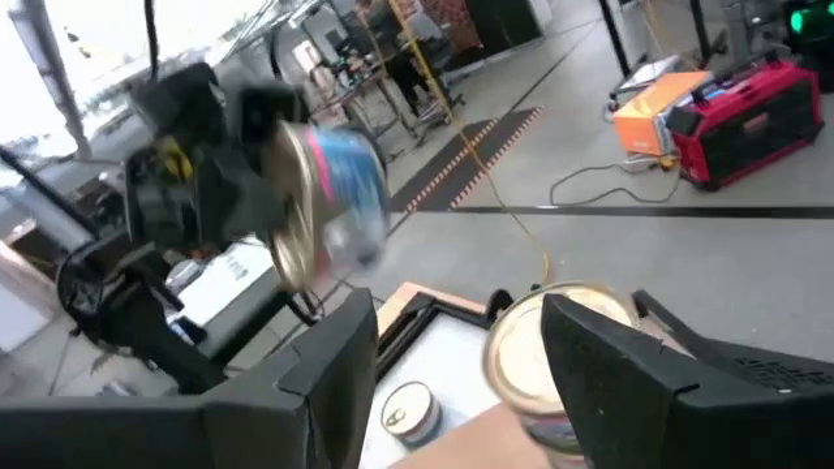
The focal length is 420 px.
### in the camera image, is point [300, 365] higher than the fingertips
no

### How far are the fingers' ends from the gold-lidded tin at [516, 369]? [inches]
5.4

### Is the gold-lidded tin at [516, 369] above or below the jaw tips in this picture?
below

